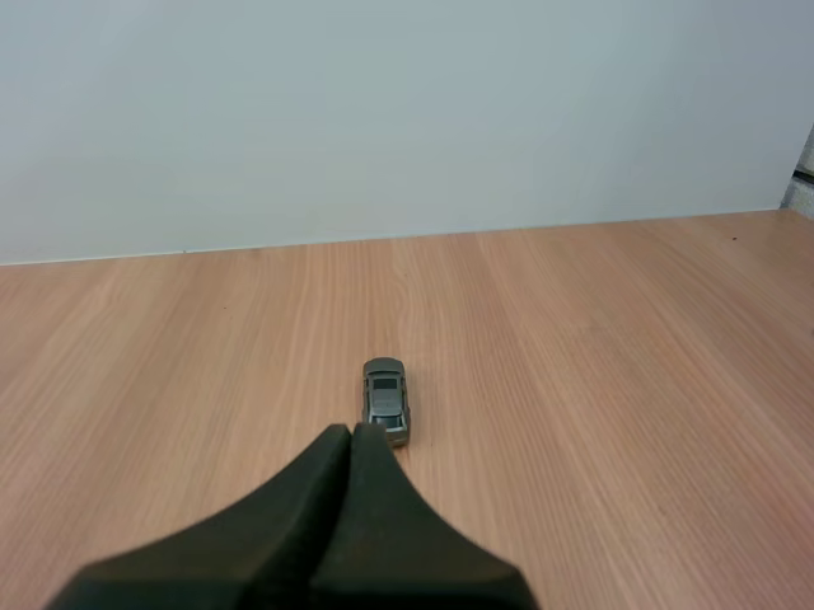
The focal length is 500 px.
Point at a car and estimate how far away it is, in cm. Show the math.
Position in the image: (386, 406)
Edge pixels: (364, 401), (407, 401)
Size in pixels = 407 - 364 = 43 px
Physical size ~ 2.4 cm
Depth = focal length * physical size / size in pixels = 500 * 2.4 / 43 = 27.9 cm
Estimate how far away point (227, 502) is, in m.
0.249
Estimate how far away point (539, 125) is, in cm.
43.8
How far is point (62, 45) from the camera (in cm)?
37.1
